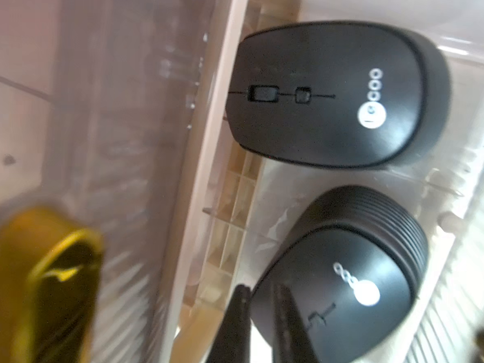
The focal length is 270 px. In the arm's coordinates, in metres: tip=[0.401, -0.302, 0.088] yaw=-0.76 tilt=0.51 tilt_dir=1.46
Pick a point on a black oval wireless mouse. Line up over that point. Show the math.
Black oval wireless mouse: pixel (340, 94)
Where the gripper would land: (286, 249)
Offset right in the image ≈ 0.024 m
Offset up in the image ≈ 0.069 m
Image right, in the arm's axes = (cos(yaw), sin(yaw)) = (cos(-0.76), sin(-0.76)) = (0.725, -0.689)
Image up, in the arm's axes = (-sin(yaw), cos(yaw)) = (0.689, 0.725)
Move = offset right * image right + offset up * image up = 0.024 * (0.725, -0.689) + 0.069 * (0.689, 0.725) = (0.065, 0.033) m
Goal = tip + move = (0.401, -0.302) + (0.065, 0.033) = (0.466, -0.269) m
Length of the move = sqrt(0.065^2 + 0.033^2) = 0.073 m
Lined up already (within 0.02 m)? 0.073 >= 0.02, so no
